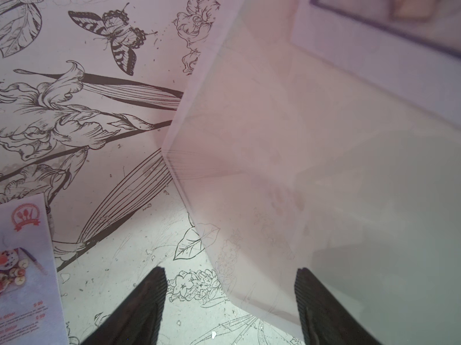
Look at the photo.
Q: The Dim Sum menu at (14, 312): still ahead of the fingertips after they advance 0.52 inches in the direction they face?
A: yes
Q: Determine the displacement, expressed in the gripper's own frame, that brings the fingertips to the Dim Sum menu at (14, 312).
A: 7.2 inches to the left, then 3.4 inches down, then 1.2 inches forward
